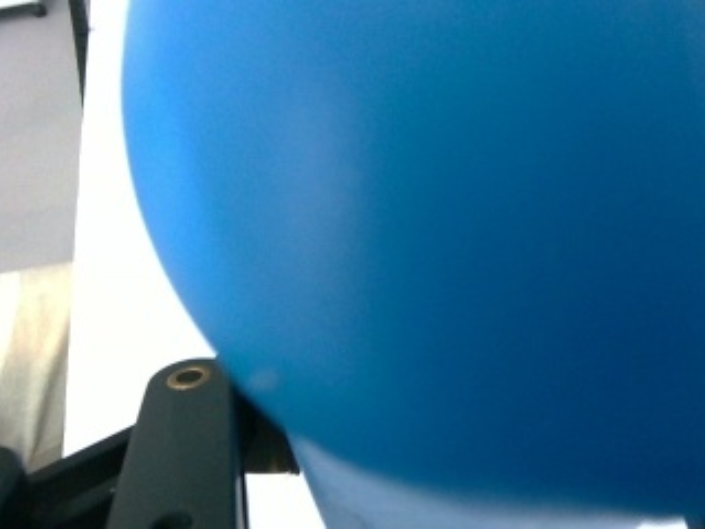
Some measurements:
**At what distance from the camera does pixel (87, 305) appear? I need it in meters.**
Approx. 0.226 meters.

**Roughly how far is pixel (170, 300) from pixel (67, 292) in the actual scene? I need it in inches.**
Approx. 8.7 inches.

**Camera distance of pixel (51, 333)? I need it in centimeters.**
Approx. 37.4 centimeters.

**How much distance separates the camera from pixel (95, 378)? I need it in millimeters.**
Approx. 201 millimeters.

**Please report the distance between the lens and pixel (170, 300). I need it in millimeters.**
Approx. 222 millimeters.

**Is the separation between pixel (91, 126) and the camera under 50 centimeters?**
Yes.

